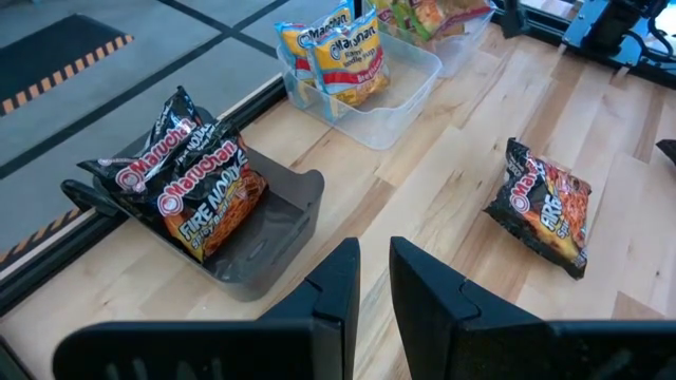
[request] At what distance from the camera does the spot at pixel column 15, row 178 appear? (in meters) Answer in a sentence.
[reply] Looking through the camera, the spot at pixel column 15, row 178 is about 1.349 meters away.
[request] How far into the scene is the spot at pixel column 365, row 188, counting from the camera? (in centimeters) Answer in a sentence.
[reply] Relative to the camera, the spot at pixel column 365, row 188 sits at a depth of 43.1 centimeters.
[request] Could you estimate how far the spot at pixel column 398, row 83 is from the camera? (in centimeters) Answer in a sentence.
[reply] The depth of the spot at pixel column 398, row 83 is 55.7 centimeters.
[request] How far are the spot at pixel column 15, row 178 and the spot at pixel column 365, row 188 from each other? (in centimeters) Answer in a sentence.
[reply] The actual distance between the spot at pixel column 15, row 178 and the spot at pixel column 365, row 188 is close to 161.6 centimeters.
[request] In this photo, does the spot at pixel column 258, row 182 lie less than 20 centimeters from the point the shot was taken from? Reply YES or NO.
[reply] NO
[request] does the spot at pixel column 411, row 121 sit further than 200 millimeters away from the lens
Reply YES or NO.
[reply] YES
